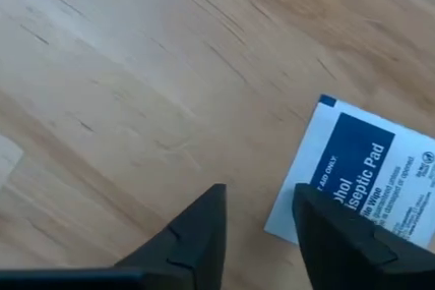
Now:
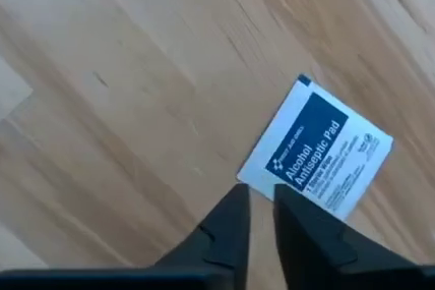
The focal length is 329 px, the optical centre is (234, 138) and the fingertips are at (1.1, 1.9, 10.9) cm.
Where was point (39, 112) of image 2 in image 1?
[32, 171]
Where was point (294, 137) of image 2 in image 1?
[326, 171]
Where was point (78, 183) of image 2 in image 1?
[86, 240]
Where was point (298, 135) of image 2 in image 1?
[330, 169]
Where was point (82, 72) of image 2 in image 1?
[65, 121]
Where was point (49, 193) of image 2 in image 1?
[59, 254]
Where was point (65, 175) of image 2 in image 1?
[71, 233]
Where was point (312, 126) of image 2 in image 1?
[347, 155]
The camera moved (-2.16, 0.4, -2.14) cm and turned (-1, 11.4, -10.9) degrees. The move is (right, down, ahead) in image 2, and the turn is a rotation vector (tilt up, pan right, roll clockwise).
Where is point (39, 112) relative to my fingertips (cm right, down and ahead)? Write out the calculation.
Match in image 1: (32, 171)
Lens distortion: small
Corrected for the turn = (32, 171) rotated by (1, -11.4, 10.9) degrees = (-74, 118)
Shift in x = -74 − 39 = -113 px
Pixels from centre = -74 − 234 = -308 px
Depth = (focal length × move right − pixels from centre × move ahead) / shift = (329 × (-2.16) − (-308) × (-2.14)) / (-113) = (-710.64 − 659.12) / (-113) = -1369.76 / (-113) = 12.1 cm
Right of the camera = (x − centre x) × depth / focal length = (39 − 234) × 12.1 / 329 = -7.2 cm
Down from the camera = (y − centre y) × depth / focal length = (112 − 138) × 12.1 / 329 = -1.0 cm
Offset = (right, down, depth) − fingertips = (-7.2, -1.0, 12.1) − (1.1, 1.9, 10.9) = (-8.3, -2.9, 1.2) cm
Is that point where the fingertips would close? no
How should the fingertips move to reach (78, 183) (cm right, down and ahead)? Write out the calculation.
Match in image 1: (86, 240)
Lens distortion: small
Corrected for the turn = (86, 240) rotated by (1, -11.4, 10.9) degrees = (-20, 206)
Shift in x = -20 − 78 = -98 px
Pixels from centre = -20 − 234 = -254 px
Depth = (focal length × move right − pixels from centre × move ahead) / shift = (329 × (-2.16) − (-254) × (-2.14)) / (-98) = (-710.64 − 543.56) / (-98) = -1254.2 / (-98) = 12.8 cm
Right of the camera = (x − centre x) × depth / focal length = (78 − 234) × 12.8 / 329 = -6.1 cm
Down from the camera = (y − centre y) × depth / focal length = (183 − 138) × 12.8 / 329 = 1.8 cm
Offset = (right, down, depth) − fingertips = (-6.1, 1.8, 12.8) − (1.1, 1.9, 10.9) = (-7.2, -0.1, 1.9) cm
Is that point where the fingertips would close? no
